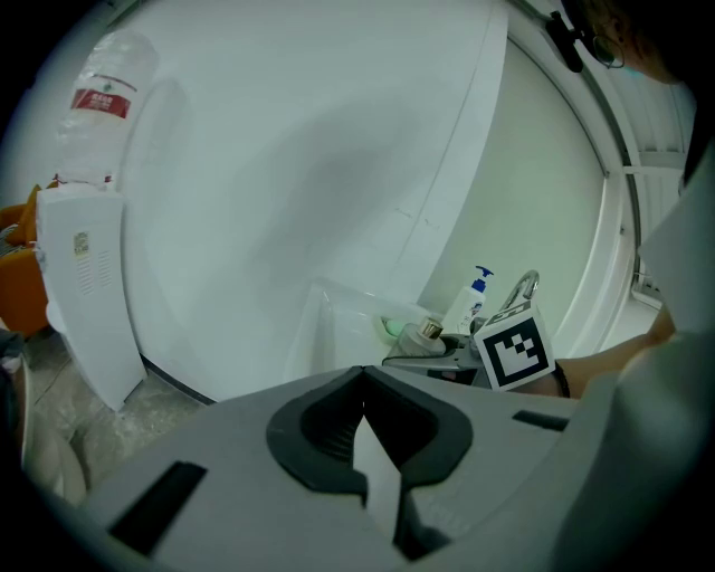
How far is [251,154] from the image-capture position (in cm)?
28.0

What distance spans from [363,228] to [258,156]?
0.286m

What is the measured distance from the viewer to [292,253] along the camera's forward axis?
1.174ft

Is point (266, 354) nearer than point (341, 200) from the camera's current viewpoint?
No

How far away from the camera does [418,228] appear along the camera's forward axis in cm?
36.2

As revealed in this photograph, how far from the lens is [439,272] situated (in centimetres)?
57.2

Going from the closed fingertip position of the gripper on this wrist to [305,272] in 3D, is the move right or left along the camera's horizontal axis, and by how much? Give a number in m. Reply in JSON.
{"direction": "left", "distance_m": 0.128}

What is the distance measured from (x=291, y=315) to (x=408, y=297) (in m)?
0.299

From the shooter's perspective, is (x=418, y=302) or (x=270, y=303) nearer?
(x=270, y=303)

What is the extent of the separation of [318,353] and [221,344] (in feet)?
1.432

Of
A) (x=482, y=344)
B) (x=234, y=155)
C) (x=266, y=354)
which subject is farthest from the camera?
(x=266, y=354)

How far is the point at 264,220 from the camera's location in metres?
0.330

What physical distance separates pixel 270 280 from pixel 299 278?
0.072 meters

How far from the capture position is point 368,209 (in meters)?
0.343

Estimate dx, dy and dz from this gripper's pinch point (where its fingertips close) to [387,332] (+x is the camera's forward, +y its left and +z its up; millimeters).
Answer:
(206, -47, -37)

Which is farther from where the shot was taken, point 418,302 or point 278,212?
point 418,302

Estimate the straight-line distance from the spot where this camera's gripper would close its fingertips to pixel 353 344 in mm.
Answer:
167

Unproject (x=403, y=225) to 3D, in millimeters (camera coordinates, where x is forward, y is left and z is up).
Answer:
(358, -102, 135)

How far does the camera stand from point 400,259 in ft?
1.255

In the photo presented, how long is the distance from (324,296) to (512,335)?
30.5 cm

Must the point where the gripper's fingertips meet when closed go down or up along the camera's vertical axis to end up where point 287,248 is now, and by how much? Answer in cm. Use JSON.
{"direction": "up", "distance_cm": 13.5}

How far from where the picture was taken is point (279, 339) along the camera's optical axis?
1.391 ft

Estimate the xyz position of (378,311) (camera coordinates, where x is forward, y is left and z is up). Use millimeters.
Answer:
(374, -45, -58)

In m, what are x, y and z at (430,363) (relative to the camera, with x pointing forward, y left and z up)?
(0.172, -0.082, -0.089)

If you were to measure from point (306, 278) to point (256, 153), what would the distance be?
30.9cm

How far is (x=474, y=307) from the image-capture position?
1.123 feet

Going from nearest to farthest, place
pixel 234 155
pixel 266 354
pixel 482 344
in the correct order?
1. pixel 482 344
2. pixel 234 155
3. pixel 266 354
